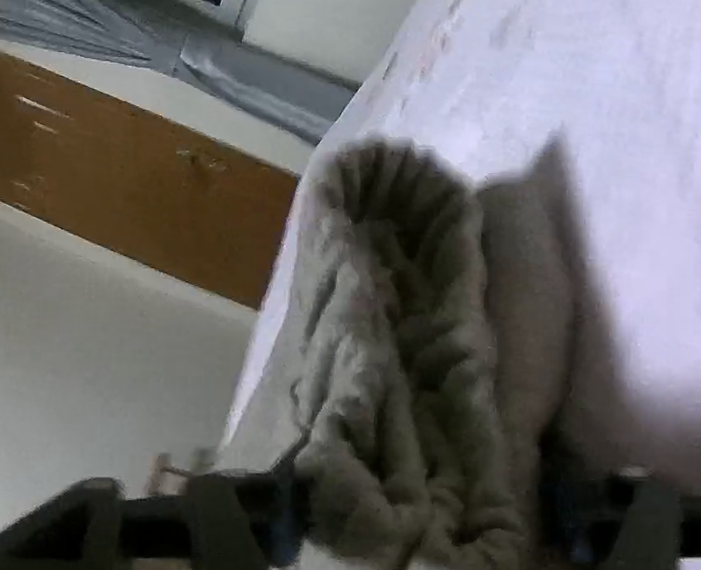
the spot at pixel (206, 8) further than 290 cm from cam
A. Yes
B. No
B
the spot at pixel (234, 163) further than 96 cm from cam
A. Yes
B. No
A
the spot at pixel (307, 5) further than 80 cm from cam
A. Yes
B. No
A
